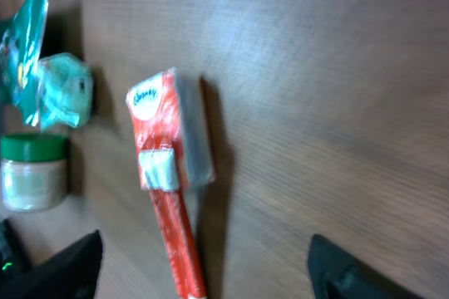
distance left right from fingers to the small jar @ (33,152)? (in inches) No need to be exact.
Probably 7 in left.
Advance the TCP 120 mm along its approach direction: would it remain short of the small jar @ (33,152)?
yes
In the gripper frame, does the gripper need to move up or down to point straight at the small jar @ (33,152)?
The gripper should go down.
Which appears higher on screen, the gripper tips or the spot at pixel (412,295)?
The gripper tips are higher in the camera image.
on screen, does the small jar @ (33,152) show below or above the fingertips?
In the picture, the small jar @ (33,152) is above the fingertips.
